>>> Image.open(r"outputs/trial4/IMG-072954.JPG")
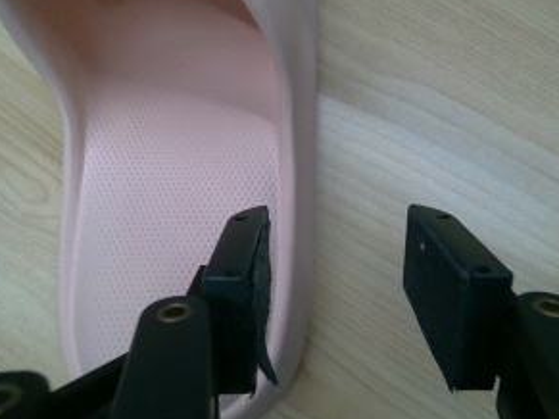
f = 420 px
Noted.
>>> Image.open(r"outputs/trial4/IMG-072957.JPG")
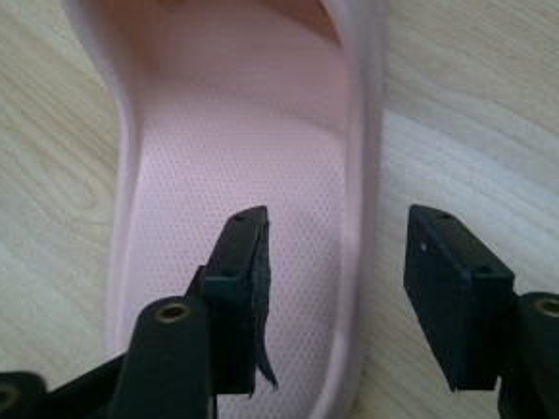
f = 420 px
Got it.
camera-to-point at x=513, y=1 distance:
17.3 cm
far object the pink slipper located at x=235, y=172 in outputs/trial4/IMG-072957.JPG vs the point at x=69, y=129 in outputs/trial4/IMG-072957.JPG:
the point at x=69, y=129 in outputs/trial4/IMG-072957.JPG
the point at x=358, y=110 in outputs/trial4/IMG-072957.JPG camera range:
13.0 cm
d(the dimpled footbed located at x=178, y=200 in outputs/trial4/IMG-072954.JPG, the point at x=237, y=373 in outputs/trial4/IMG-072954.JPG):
8.1 cm
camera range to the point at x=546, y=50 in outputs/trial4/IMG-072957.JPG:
16.6 cm
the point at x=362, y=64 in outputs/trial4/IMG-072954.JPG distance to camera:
18.3 cm
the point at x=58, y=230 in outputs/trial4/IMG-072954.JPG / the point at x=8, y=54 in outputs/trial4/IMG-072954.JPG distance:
8.8 cm
